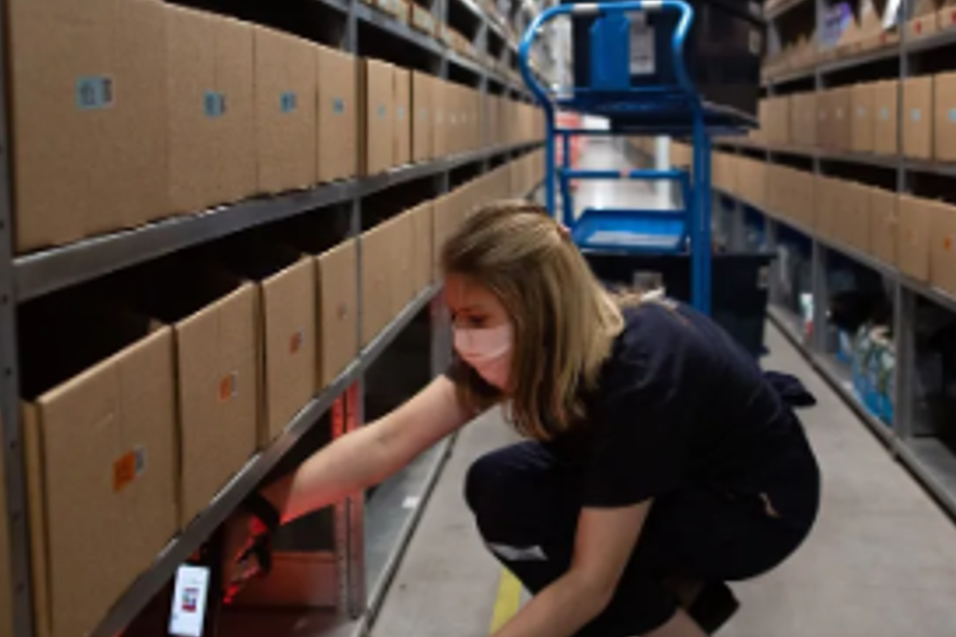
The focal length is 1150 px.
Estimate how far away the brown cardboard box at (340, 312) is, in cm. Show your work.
Opposite edges: (336, 244), (338, 376)
Actual size ≈ 26.3 cm
Size in the image = √((338 − 336)² + (376 − 244)²) = 132 px
Depth = focal length × actual size ÷ size in the image = 1150 × 26.3 ÷ 132 = 229.1 cm
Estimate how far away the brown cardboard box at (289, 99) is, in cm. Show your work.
Opposite edges: (285, 32), (285, 191)
Actual size ≈ 27.2 cm
Size in the image = 191 − 32 = 159 px
Depth = focal length × actual size ÷ size in the image = 1150 × 27.2 ÷ 159 = 196.7 cm
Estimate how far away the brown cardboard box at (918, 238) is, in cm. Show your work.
Opposite edges: (917, 196), (912, 277)
Actual size ≈ 26.5 cm
Size in the image = √((917 − 912)² + (277 − 196)²) = 81 px
Depth = focal length × actual size ÷ size in the image = 1150 × 26.5 ÷ 81 = 376.2 cm
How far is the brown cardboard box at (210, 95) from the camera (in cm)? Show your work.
Opposite edges: (203, 11), (206, 207)
Actual size ≈ 27.2 cm
Size in the image = √((206 − 203)² + (207 − 11)²) = 196 px
Depth = focal length × actual size ÷ size in the image = 1150 × 27.2 ÷ 196 = 159.6 cm
